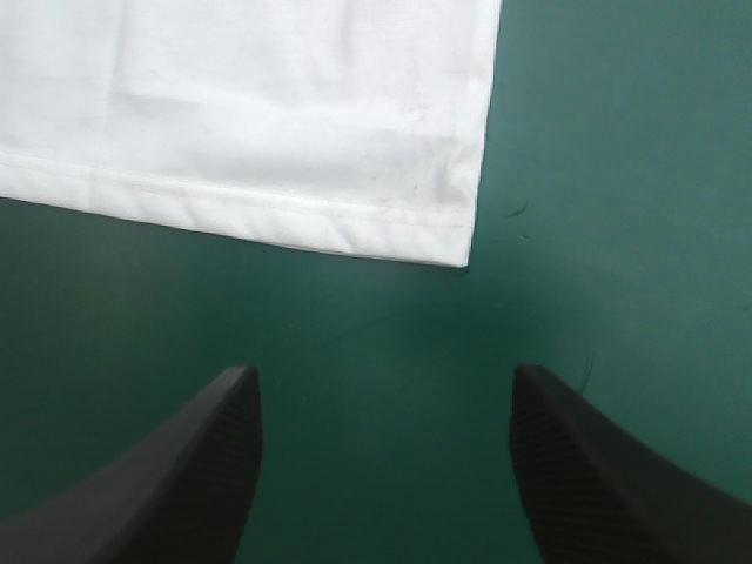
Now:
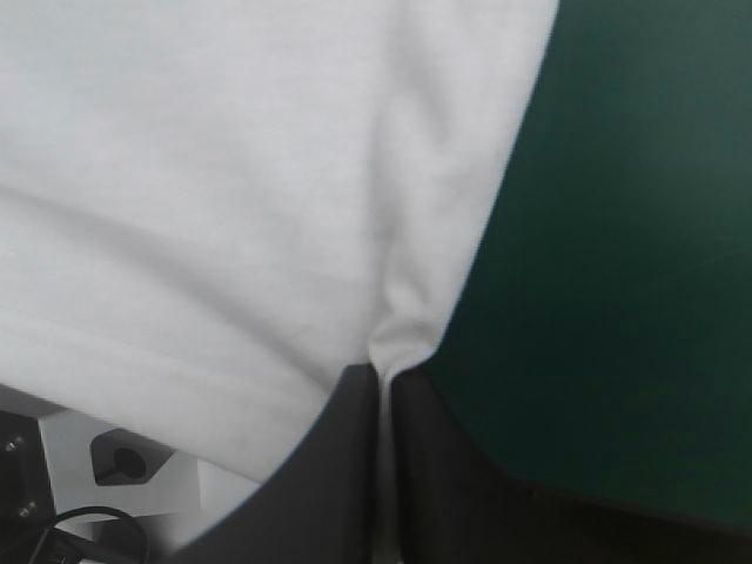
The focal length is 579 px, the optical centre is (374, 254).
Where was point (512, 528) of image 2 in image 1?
on the gripper
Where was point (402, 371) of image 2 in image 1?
on the gripper
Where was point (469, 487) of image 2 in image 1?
on the gripper
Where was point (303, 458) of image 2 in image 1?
on the gripper
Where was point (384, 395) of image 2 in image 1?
on the gripper
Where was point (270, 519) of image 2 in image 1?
on the gripper
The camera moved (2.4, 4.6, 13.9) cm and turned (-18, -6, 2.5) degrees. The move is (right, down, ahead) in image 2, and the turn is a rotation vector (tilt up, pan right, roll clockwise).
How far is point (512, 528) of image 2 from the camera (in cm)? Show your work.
In image 1: it moves with the camera, so can't triangulate
Estimated depth: about 6.6 cm
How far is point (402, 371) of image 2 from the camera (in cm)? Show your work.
In image 1: it moves with the camera, so can't triangulate
Estimated depth: about 11.4 cm
